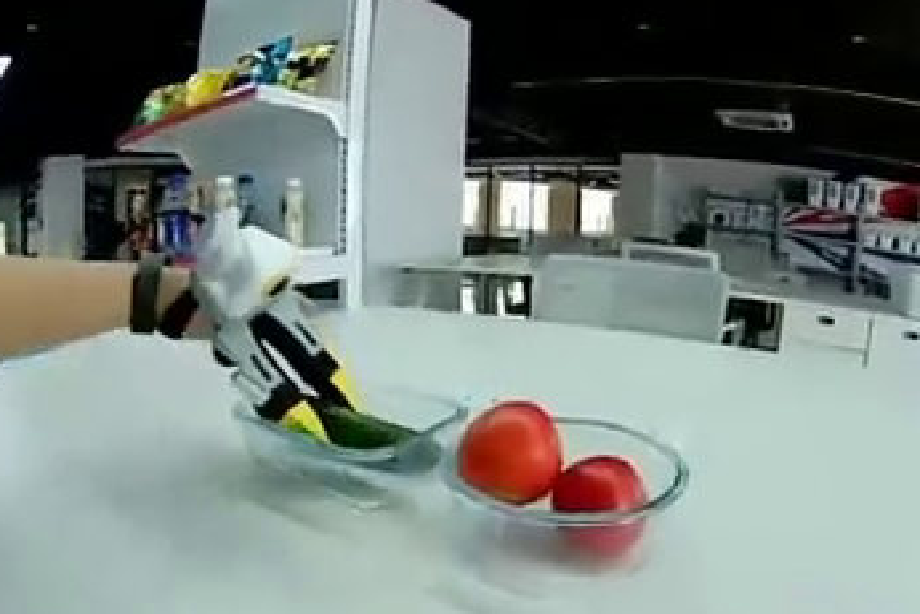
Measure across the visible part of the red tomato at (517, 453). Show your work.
True size ~ 6.7 cm
Edge pixels: (458, 453), (559, 453)
Size in the image = 559 - 458 = 101 px
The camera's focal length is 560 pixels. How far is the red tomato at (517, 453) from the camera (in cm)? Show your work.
Distance = focal length * true size / size in the image = 560 * 6.7 / 101 = 37.1 cm
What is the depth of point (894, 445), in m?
0.558
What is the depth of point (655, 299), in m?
1.195
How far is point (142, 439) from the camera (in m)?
0.549
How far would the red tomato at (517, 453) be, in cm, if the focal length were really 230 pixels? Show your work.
Distance = focal length * true size / size in the image = 230 * 6.7 / 101 = 15.3 cm
